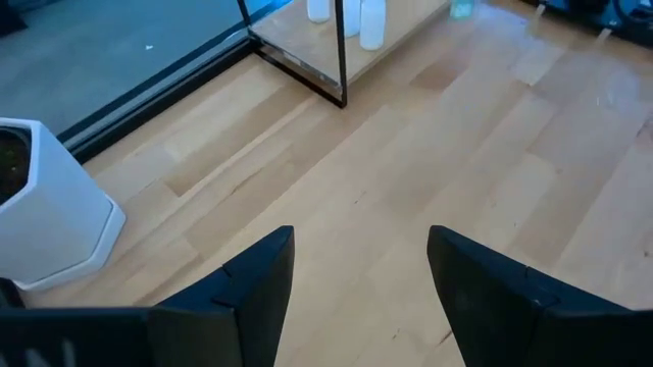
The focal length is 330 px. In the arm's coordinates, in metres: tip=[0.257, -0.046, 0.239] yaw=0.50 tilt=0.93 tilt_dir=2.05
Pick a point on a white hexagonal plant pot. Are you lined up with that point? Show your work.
White hexagonal plant pot: at (46, 220)
Going straight down, the gripper lands at: (334, 346)
Offset right in the image ≈ -0.262 m
Offset up in the image ≈ 0.091 m
Image right, in the arm's axes = (cos(yaw), sin(yaw)) = (cos(0.50), sin(0.50)) = (0.878, 0.479)
Image up, in the arm's axes = (-sin(yaw), cos(yaw)) = (-0.479, 0.878)
Move = offset right × image right + offset up × image up = -0.262 × (0.878, 0.479) + 0.091 × (-0.479, 0.878) = (-0.274, -0.046) m
Goal = tip + move = (0.257, -0.046) + (-0.274, -0.046) = (-0.017, -0.092) m
Length of the move = √((-0.274)² + (-0.046)²) = 0.278 m
Lined up (within 0.02 m)? 0.278 ≥ 0.02, so no
